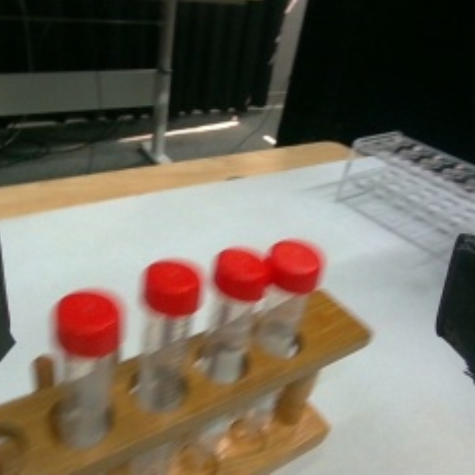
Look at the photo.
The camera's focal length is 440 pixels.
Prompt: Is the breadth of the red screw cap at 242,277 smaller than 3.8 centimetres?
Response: Yes.

